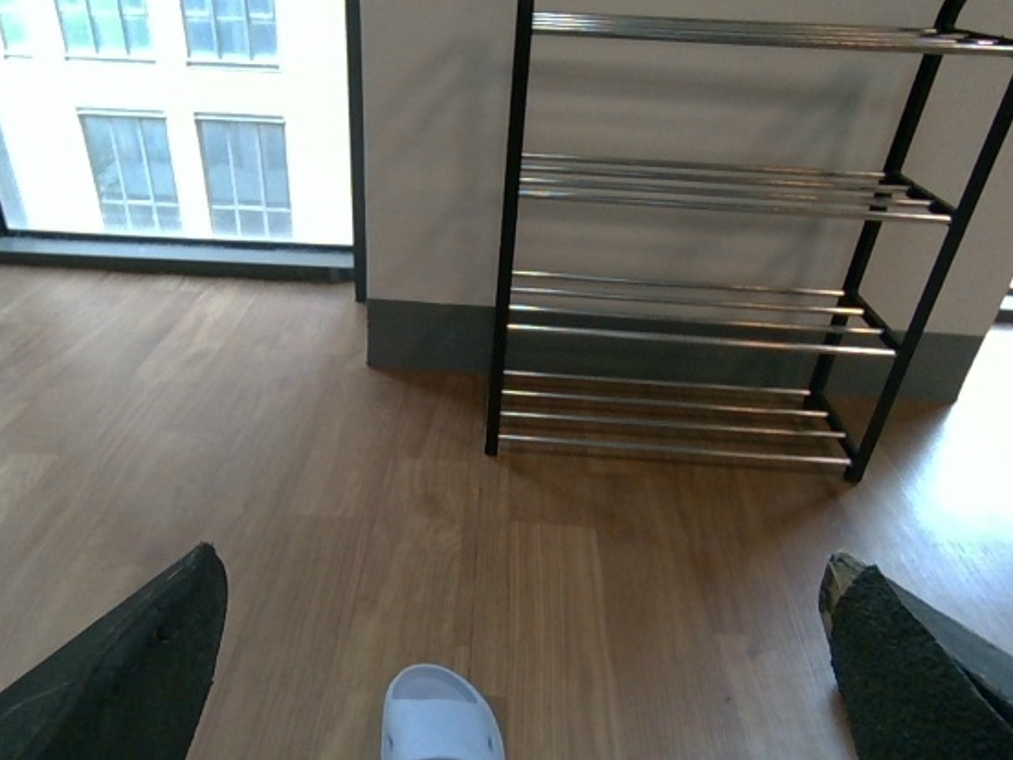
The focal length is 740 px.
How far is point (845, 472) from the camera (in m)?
0.954
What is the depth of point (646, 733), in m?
0.662
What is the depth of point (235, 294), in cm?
147.7
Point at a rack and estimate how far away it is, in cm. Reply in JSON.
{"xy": [567, 406], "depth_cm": 110.8}
